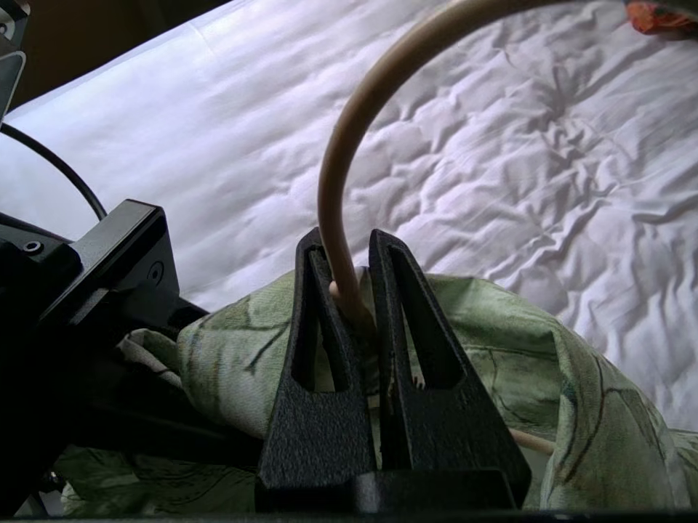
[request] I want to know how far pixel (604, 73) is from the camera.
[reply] about 66.7 centimeters
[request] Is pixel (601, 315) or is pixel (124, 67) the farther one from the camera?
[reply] pixel (124, 67)
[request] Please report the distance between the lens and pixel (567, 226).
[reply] about 56.4 centimeters
